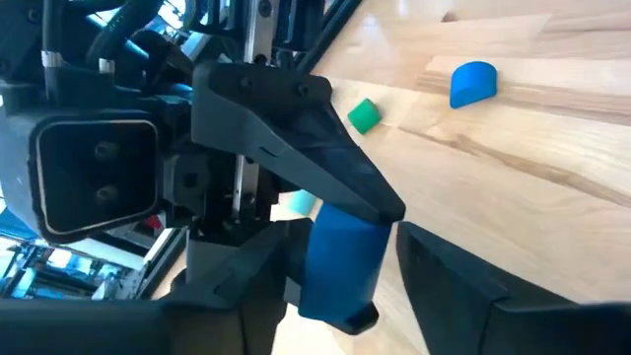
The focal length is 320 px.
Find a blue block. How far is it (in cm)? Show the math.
Position in the image: (474, 77)
Edge pixels: (465, 64), (477, 101)
Span in the image = sqrt((477 - 465)^2 + (101 - 64)^2) = 39 px
Real span: about 3.4 cm
Distance from the camera = focal length * real span / span in the image = 320 * 3.4 / 39 = 27.9 cm
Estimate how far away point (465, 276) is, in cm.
6.8
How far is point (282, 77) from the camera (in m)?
0.12
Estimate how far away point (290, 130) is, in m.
0.12
